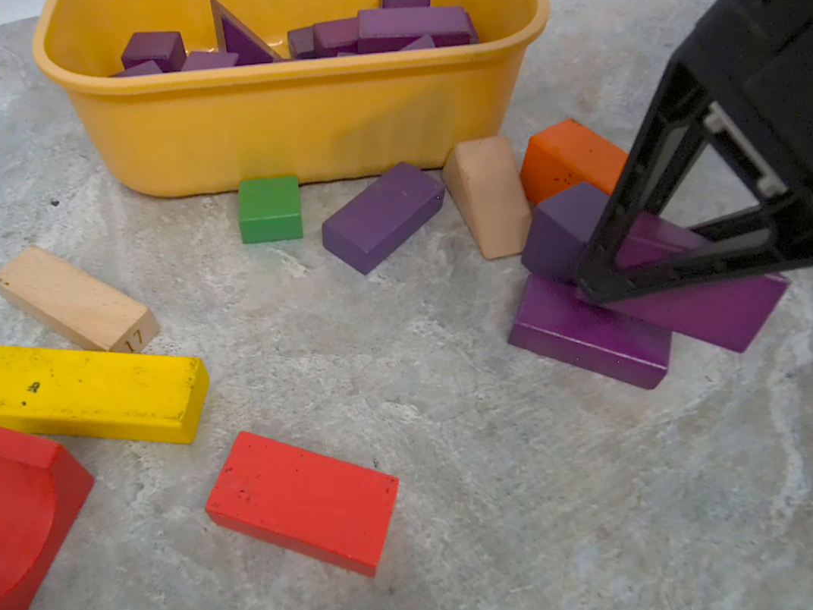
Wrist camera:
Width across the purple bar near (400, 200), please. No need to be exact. 3 centimeters
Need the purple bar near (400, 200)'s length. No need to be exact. 6 centimeters
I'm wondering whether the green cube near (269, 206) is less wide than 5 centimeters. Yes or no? yes
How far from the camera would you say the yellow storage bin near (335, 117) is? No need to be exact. 24 centimeters
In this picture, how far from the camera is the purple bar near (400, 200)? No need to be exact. 25 centimeters
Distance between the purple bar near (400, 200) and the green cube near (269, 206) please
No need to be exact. 6 centimeters
